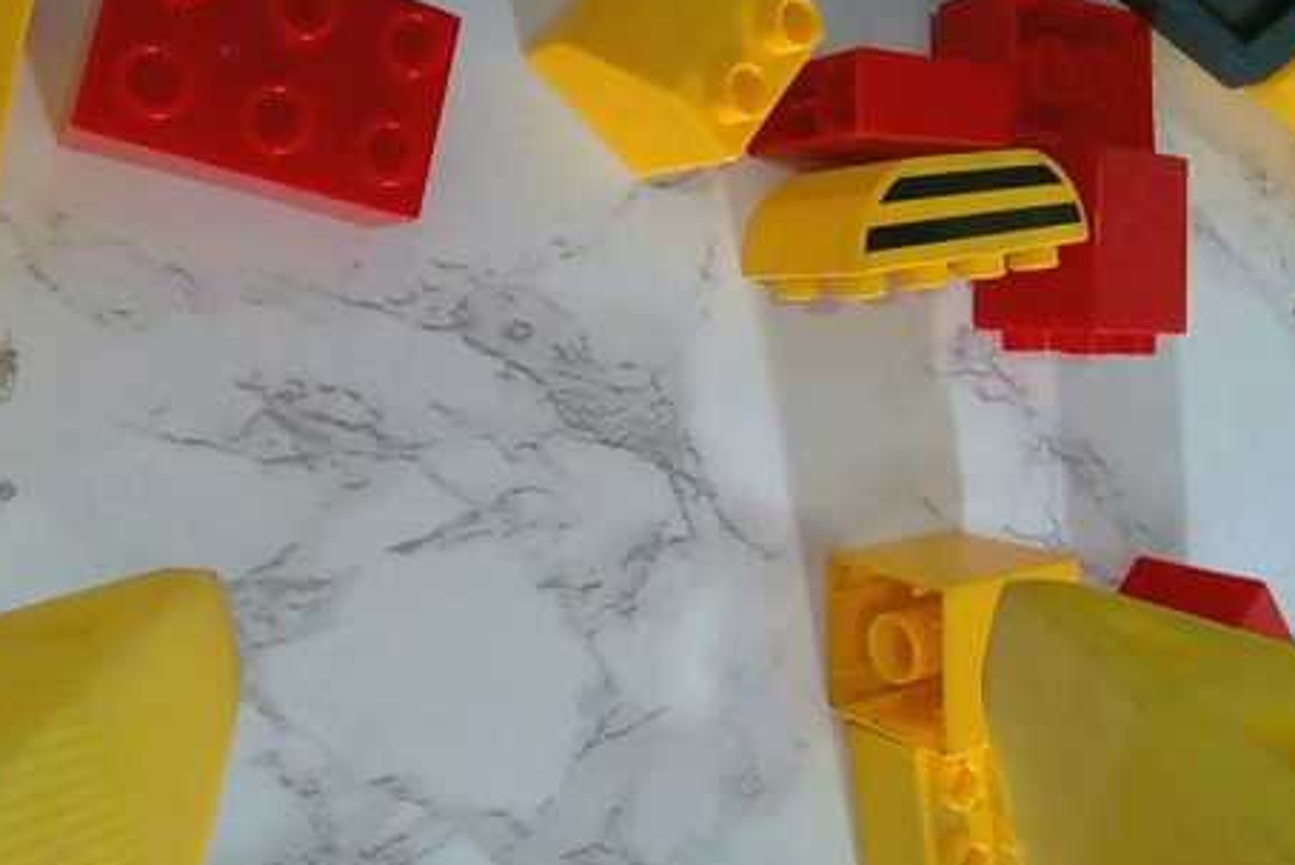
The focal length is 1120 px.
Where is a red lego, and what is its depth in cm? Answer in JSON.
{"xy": [263, 58], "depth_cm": 14.9}
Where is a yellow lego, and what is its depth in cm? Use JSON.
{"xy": [914, 638], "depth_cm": 20.8}
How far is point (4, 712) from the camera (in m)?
0.069
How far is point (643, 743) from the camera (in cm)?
20.3
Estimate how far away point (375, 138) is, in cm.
15.7
